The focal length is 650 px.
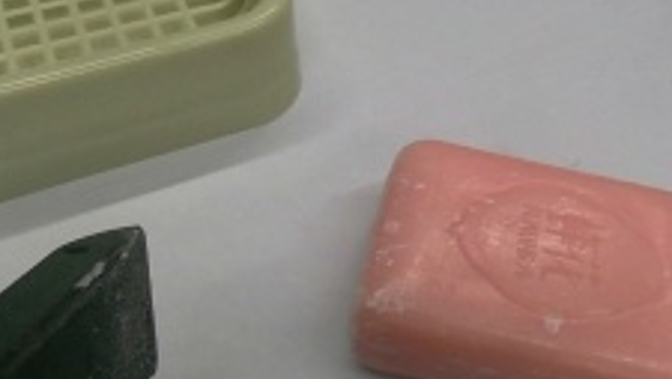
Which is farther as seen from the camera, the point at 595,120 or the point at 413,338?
the point at 595,120

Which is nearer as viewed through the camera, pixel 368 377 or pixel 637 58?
pixel 368 377

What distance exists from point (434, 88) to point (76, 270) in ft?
0.468

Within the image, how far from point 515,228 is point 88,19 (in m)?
0.134

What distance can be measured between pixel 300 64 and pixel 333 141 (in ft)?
0.108

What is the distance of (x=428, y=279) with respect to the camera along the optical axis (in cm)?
12.9

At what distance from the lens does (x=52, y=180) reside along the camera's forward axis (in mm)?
173

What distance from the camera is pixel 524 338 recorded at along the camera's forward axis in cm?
12.3

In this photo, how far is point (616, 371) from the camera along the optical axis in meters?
0.121

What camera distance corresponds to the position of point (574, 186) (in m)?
0.144

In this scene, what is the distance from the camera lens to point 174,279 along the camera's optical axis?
15.9cm

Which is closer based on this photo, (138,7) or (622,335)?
(622,335)

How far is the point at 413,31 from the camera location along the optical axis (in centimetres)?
21.7

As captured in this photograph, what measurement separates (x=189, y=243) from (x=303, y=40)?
0.082 metres

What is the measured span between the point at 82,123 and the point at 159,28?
40 mm

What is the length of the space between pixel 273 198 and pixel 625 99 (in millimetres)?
115

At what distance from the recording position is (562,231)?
0.137 meters

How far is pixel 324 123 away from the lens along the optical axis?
0.191 m

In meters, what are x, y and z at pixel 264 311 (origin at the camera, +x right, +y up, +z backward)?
(-0.017, -0.029, -0.154)

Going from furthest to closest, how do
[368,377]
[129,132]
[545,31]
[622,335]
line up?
1. [545,31]
2. [129,132]
3. [368,377]
4. [622,335]

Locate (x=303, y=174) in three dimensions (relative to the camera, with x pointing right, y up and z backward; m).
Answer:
(-0.009, 0.004, -0.179)

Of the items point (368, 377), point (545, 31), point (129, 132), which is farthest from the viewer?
point (545, 31)

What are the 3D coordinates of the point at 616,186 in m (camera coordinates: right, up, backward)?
(0.064, 0.001, -0.145)
